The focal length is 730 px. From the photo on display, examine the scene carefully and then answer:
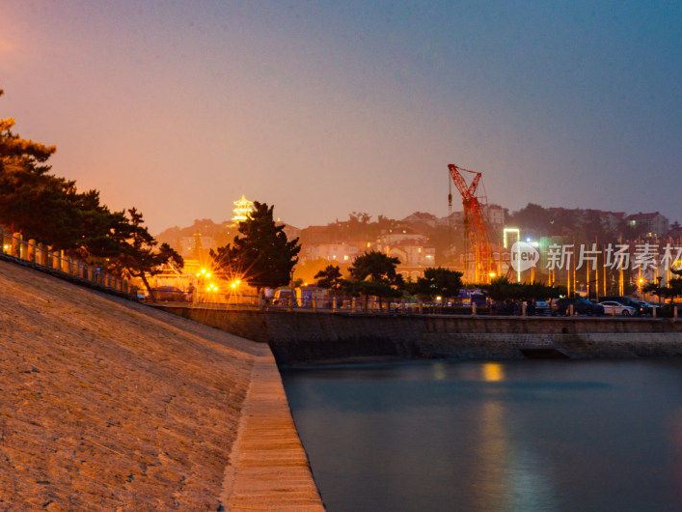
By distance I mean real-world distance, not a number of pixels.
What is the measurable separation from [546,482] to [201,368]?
37.9 ft

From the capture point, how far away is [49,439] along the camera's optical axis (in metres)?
9.75

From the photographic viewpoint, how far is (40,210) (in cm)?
4750

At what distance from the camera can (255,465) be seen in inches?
483

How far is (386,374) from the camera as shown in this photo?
171 ft

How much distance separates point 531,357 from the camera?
69371 millimetres

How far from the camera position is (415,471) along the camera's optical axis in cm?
2441

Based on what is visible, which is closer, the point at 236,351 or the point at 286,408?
the point at 286,408

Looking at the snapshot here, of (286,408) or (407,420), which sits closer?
(286,408)

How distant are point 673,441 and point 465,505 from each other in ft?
50.4

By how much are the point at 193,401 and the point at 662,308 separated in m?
68.2

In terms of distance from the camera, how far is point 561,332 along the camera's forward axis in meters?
68.4

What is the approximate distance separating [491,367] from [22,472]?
2167 inches

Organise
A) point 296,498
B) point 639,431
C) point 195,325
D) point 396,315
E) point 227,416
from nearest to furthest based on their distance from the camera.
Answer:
point 296,498 < point 227,416 < point 639,431 < point 195,325 < point 396,315

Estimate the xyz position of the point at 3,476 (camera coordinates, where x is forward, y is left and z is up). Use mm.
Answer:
(7882, 3646, -2381)

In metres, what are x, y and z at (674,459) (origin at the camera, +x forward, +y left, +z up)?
(27.60, -12.58, -7.66)

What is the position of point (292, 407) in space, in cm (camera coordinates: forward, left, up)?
(3649, 241, -754)

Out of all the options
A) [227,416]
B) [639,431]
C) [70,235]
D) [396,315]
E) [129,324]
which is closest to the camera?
[227,416]

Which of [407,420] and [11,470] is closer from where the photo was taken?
[11,470]

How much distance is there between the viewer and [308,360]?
172ft

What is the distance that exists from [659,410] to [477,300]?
35830 mm

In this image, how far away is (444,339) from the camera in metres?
65.7

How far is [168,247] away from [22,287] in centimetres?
5110
